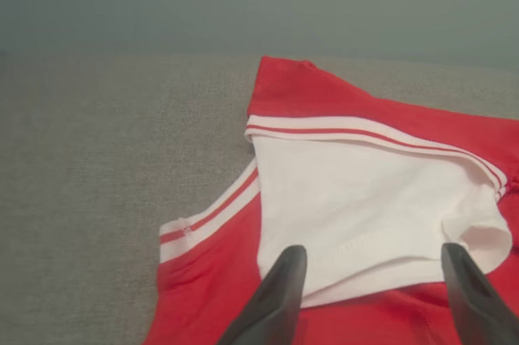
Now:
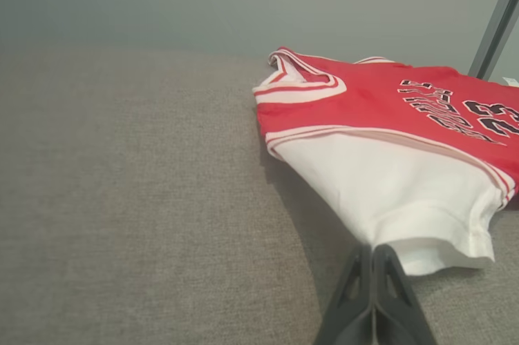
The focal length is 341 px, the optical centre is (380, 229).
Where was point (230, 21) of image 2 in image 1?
[265, 4]
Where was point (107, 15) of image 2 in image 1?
[140, 7]
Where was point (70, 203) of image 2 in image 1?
[37, 295]
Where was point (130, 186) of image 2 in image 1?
[107, 267]
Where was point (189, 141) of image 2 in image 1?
[184, 194]
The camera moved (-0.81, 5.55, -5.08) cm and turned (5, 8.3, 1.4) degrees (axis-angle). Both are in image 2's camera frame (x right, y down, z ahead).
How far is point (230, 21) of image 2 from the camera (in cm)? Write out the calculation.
In image 1: (265, 4)
Lens distortion: too large to triangulate
Depth ≈ 57.5 cm
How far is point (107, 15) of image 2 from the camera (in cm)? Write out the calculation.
In image 1: (140, 7)
Lens distortion: too large to triangulate
Depth ≈ 51.7 cm
